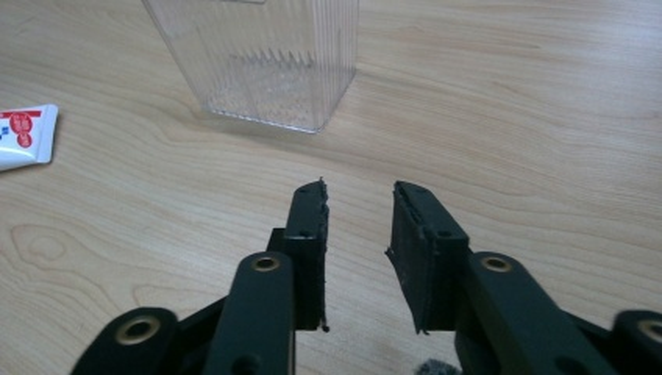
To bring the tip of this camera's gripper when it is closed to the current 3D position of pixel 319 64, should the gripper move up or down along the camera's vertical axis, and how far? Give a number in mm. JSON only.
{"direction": "up", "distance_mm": 75}

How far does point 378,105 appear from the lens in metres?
0.238

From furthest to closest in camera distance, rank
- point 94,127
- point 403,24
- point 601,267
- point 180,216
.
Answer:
point 403,24 > point 94,127 > point 180,216 > point 601,267

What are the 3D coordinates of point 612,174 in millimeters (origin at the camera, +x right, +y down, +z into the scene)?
(155, -7, 185)

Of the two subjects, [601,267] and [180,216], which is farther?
[180,216]

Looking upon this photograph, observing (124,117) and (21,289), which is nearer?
(21,289)

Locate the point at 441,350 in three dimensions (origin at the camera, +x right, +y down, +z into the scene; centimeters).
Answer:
(4.6, 6.8, 14.0)

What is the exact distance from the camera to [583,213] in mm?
172

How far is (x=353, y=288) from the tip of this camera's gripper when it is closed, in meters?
0.062

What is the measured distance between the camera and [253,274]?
6.8cm

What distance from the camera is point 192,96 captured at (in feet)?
0.865

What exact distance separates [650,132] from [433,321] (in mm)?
216

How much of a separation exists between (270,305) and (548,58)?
0.941 ft

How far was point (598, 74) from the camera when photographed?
0.778 ft

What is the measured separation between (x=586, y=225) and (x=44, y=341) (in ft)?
0.871

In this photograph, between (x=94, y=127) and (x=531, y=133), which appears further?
(x=94, y=127)

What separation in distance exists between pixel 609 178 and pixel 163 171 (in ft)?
0.858

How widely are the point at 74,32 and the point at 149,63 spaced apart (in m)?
0.130

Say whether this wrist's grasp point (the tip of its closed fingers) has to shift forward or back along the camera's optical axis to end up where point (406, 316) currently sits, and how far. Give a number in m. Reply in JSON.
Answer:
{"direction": "forward", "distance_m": 0.037}

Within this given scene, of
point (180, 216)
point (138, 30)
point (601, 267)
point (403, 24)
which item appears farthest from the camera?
point (138, 30)

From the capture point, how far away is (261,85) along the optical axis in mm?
209

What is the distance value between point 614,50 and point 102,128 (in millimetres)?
386

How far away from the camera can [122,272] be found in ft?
0.573

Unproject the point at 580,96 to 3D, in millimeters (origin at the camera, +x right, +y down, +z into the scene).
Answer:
(167, -61, 226)

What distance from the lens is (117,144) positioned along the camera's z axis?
0.237 m

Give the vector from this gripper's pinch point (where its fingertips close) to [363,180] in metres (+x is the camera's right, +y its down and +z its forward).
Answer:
(0.010, -0.010, 0.086)

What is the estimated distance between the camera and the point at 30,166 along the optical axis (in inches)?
9.08
